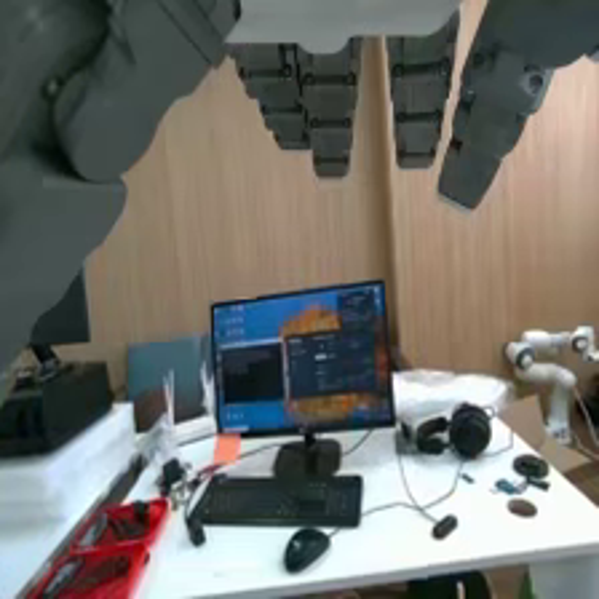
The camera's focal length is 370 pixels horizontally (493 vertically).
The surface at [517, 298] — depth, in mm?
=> Estimated at 2590 mm.
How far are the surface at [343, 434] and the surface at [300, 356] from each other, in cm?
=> About 29.4 cm.
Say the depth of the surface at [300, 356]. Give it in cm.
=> Somewhere near 110.3 cm.
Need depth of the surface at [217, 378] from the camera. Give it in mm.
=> 1150 mm, roughly.
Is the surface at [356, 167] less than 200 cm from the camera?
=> No.
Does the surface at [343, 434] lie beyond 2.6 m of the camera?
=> No.
